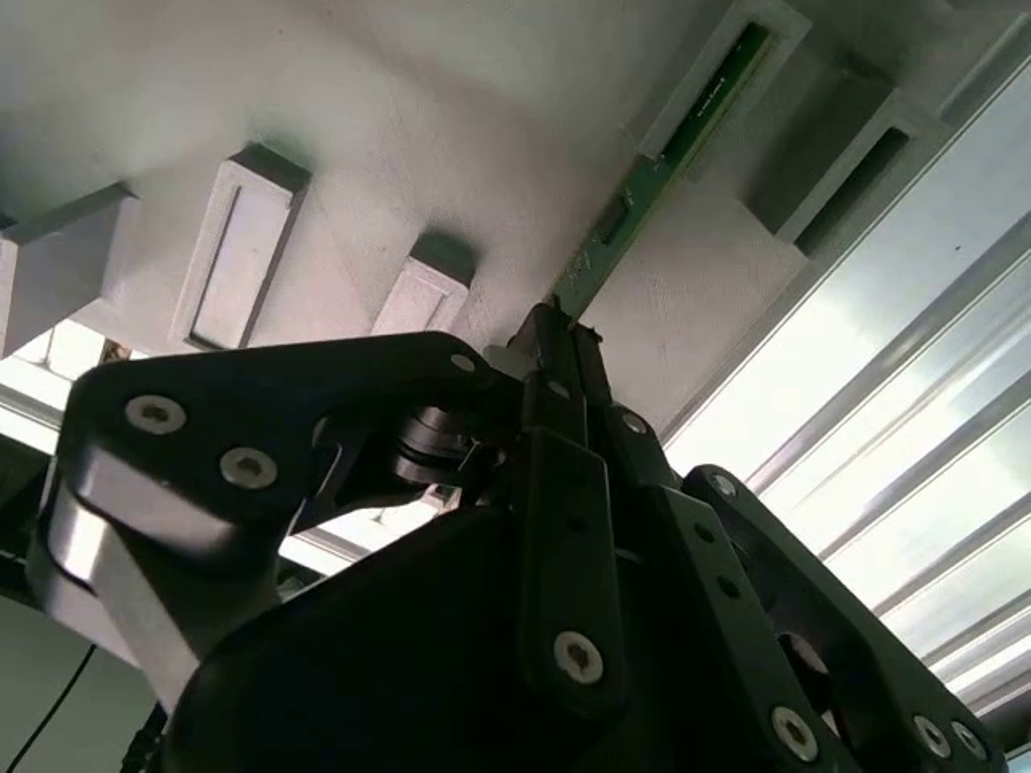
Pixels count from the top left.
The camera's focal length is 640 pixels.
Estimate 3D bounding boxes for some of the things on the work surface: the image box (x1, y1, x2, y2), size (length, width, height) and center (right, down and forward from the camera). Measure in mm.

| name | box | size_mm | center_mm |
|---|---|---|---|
| gray rectangular slotted block | [746, 72, 941, 256] | [35, 13, 24] | [70, -49, 141] |

